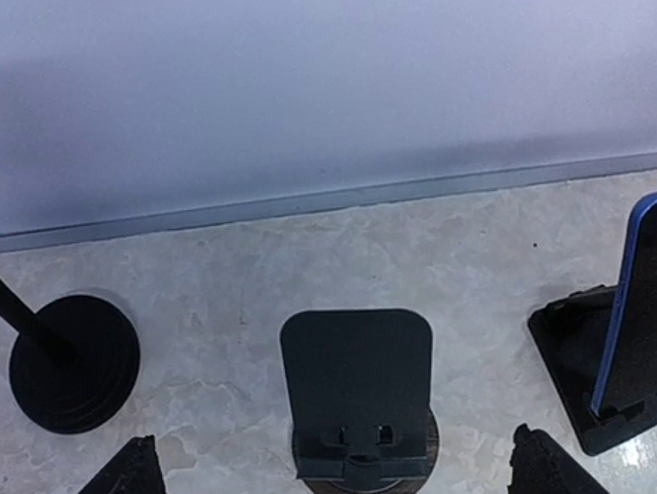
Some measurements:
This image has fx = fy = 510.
Input: please estimate depth for the point at (71, 194)
Output: 42.1cm
Input: The point at (627, 178) and the point at (466, 441): distance?
Output: 29.4cm
Input: What is the distance between the point at (187, 25) and the point at (630, 290), measured point to point?
Output: 30.3cm
Input: Farther one, the point at (647, 10) or the point at (410, 390)?
Output: The point at (647, 10)
Input: Find which of the point at (627, 178) and the point at (630, 290) lies farther from the camera.
Output: The point at (627, 178)
Input: How far is the point at (647, 10) located from the point at (410, 390)?
Output: 33.5cm
Input: What's the depth to the point at (187, 25)?
Output: 30.3cm
Input: What distance is the point at (466, 441) from the camera at?
Output: 31.1cm
